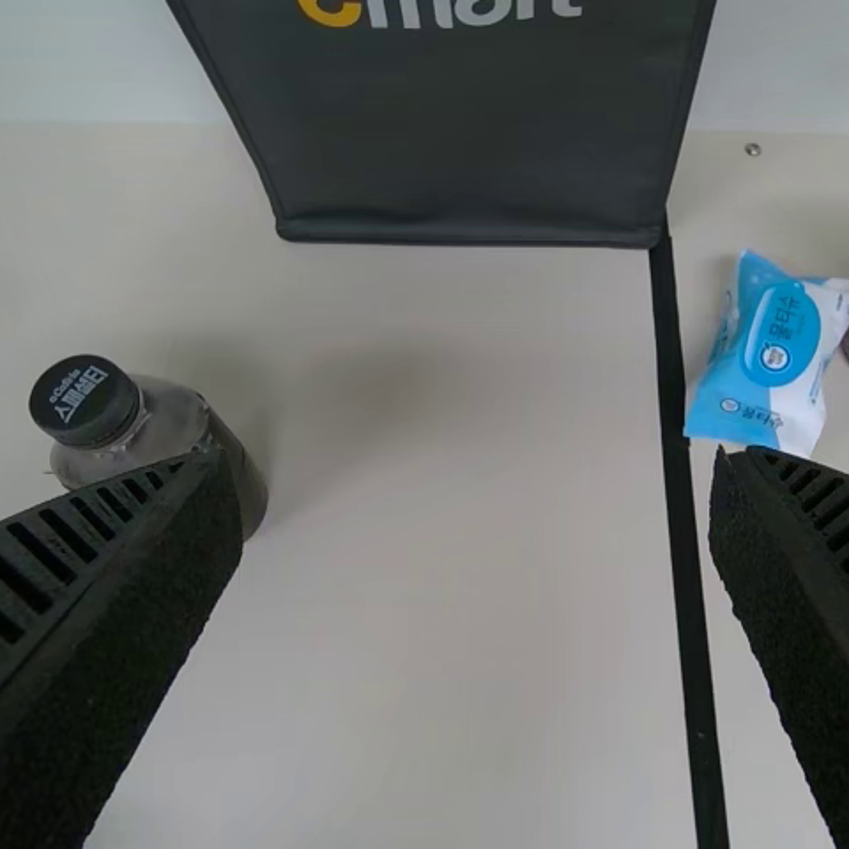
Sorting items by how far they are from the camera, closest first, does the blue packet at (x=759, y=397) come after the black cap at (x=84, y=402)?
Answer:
Yes.
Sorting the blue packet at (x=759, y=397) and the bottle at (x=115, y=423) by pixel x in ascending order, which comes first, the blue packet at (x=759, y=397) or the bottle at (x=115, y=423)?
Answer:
The bottle.
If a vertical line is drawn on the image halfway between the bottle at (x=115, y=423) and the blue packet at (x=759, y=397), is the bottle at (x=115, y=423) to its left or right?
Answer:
Left.
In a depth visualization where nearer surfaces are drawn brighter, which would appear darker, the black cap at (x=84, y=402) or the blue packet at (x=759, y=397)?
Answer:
The blue packet.
